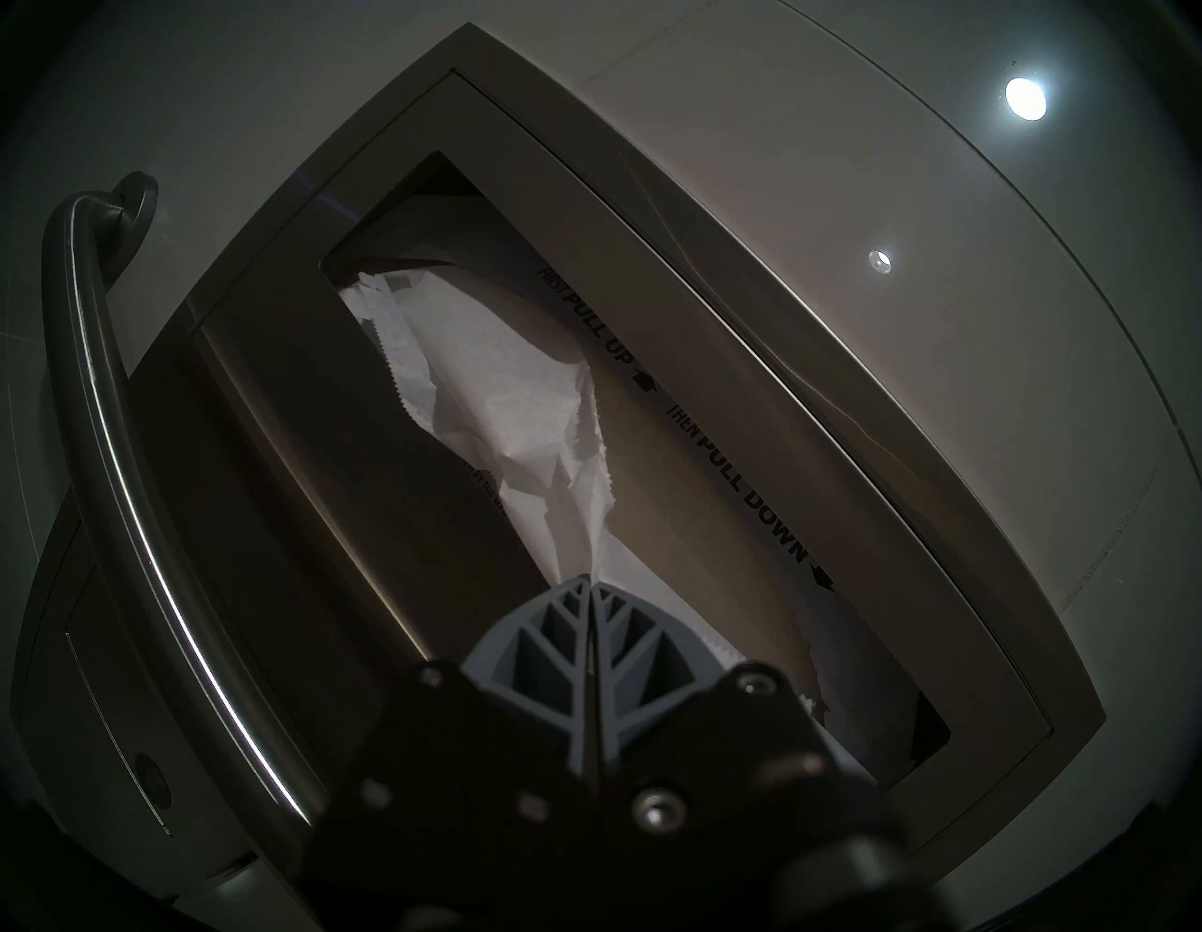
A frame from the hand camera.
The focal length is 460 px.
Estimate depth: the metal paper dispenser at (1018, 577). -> 14.0 centimetres
